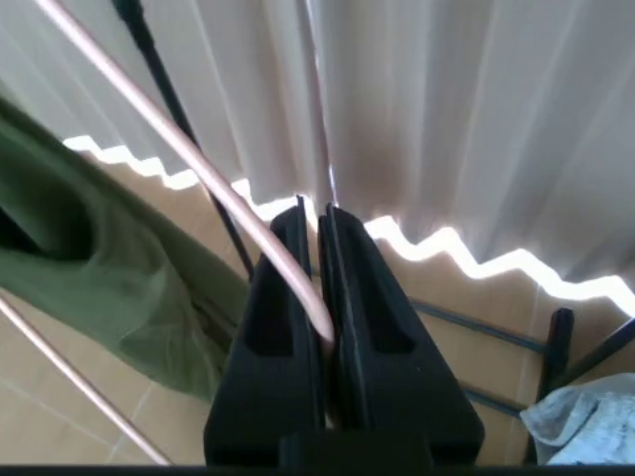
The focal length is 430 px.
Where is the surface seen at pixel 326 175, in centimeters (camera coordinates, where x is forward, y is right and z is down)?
(106.5, 1.9, -15.4)

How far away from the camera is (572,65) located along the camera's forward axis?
661mm

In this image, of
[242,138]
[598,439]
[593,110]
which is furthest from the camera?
[242,138]

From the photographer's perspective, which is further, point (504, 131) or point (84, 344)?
point (84, 344)

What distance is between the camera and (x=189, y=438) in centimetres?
102.5

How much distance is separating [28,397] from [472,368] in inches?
44.98

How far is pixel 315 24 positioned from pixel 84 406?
1053 millimetres

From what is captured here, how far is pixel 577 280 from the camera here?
42.87 inches

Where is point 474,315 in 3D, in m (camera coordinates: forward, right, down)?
(1.107, 0.386, 0.192)

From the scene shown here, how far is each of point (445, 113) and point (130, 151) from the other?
88.3 cm

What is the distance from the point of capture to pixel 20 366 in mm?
1128

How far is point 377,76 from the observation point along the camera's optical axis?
0.757m

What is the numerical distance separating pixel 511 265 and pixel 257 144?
710 mm

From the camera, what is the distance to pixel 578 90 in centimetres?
69.5

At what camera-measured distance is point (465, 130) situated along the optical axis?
0.817 m

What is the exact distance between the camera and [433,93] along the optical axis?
752mm

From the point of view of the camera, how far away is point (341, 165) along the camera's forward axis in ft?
3.297

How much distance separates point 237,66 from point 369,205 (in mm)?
500

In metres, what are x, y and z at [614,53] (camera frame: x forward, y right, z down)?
(0.631, 0.411, -0.256)

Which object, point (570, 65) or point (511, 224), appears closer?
point (570, 65)

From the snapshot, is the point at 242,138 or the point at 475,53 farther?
the point at 242,138

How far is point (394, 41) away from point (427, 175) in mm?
329

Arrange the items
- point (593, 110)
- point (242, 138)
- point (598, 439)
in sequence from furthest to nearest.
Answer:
point (242, 138) → point (593, 110) → point (598, 439)
